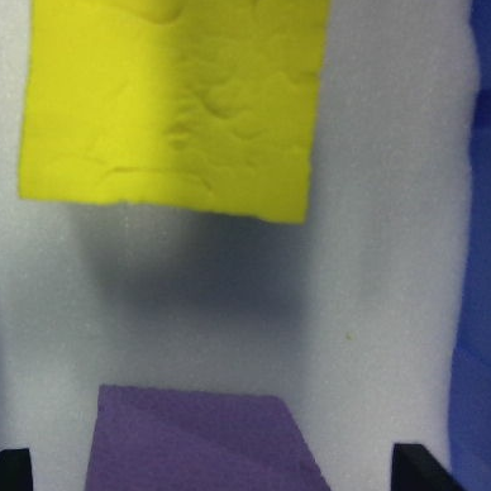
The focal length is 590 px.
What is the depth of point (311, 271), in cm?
18.8
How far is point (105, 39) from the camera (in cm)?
11.5
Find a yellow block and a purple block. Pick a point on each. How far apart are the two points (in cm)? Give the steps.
Yellow block: at (177, 79), depth ≈ 11.7 cm
Purple block: at (203, 465), depth ≈ 15.0 cm
Difference across the image ≈ 9.0 cm
Depth difference = 15.0 − 11.7 = 3.3 cm
Distance = √(difference across the image² + depth difference²) = √(9.0² + 3.3²) = 9.6 cm
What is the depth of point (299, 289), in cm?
18.9
